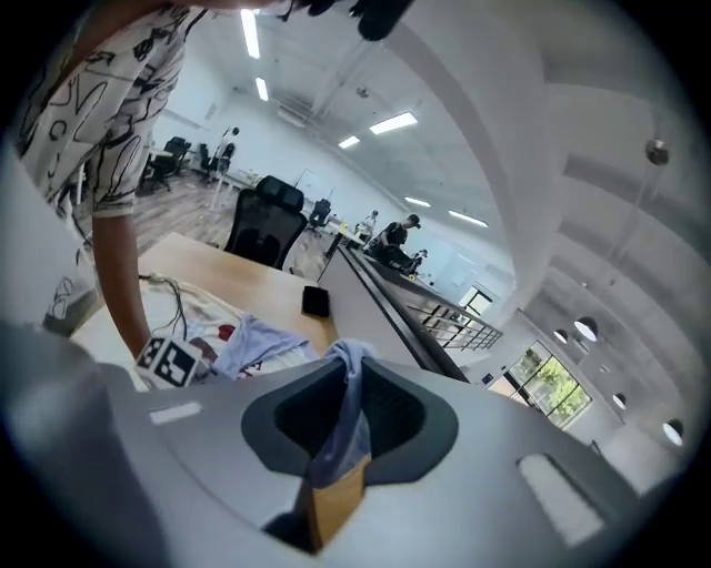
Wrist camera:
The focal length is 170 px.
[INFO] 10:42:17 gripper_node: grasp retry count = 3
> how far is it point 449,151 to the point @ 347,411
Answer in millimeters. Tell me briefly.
About 4500 mm.
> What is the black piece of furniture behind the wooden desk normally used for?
Sitting on
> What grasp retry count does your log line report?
The log line reports a grasp retry count of 3.
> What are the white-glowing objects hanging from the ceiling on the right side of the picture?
Pendant lamps
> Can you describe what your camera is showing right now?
A gripper holds a bluish-purple piece of fabric over a wooden desk with clothing on it, while a person in a patterned shirt reaches in from the left and others are in the background of a bright, open office.
